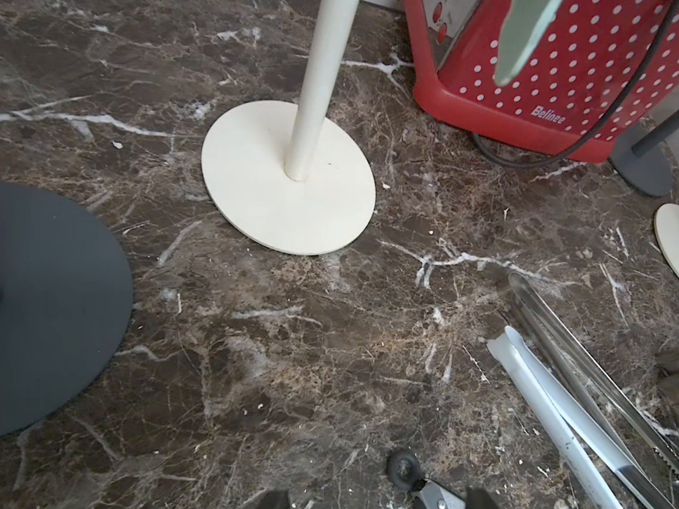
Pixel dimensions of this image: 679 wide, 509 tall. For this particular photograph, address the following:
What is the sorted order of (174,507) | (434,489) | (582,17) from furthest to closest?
(582,17)
(434,489)
(174,507)

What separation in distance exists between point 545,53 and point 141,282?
37.0 centimetres

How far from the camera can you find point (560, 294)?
1.210 feet

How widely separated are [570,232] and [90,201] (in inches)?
17.36

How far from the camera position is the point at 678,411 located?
1.099 ft

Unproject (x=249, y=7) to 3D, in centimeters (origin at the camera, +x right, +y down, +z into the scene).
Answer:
(-8.4, -22.0, 40.8)

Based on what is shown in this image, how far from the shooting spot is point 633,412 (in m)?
0.323

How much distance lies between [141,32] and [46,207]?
170 millimetres

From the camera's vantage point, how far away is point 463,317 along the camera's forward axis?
32.0 centimetres

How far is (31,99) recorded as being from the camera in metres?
0.292

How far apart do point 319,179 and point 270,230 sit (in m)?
0.065

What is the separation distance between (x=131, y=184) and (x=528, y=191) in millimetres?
377

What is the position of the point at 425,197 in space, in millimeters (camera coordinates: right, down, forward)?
(84, -49, 370)

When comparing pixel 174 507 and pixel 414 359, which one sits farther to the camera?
pixel 414 359

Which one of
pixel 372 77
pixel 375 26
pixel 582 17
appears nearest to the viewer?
pixel 582 17

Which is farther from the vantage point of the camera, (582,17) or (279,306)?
(582,17)

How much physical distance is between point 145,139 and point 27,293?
12.6 cm

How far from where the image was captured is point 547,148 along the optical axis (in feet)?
1.439

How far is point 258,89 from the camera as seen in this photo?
364mm

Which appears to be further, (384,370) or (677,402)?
(677,402)

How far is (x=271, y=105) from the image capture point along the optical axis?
1.158 feet

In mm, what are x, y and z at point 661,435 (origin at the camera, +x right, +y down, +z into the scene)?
(305, 160, 329)

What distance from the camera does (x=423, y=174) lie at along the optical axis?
1.255 ft
